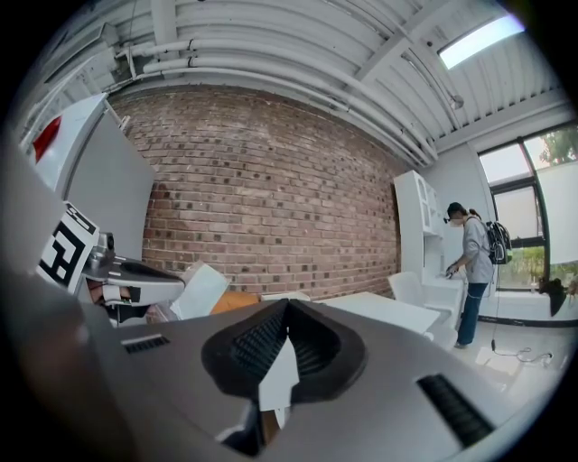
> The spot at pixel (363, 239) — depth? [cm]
The depth is 109cm.
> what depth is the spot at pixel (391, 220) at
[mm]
Somewhere near 1283mm.
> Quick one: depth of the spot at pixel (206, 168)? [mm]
Its depth is about 724mm.
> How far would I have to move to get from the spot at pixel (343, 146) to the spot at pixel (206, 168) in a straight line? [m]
About 1.20m.
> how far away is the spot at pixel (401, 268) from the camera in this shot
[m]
It's about 1.19m away.
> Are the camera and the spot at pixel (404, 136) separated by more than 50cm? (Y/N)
Y
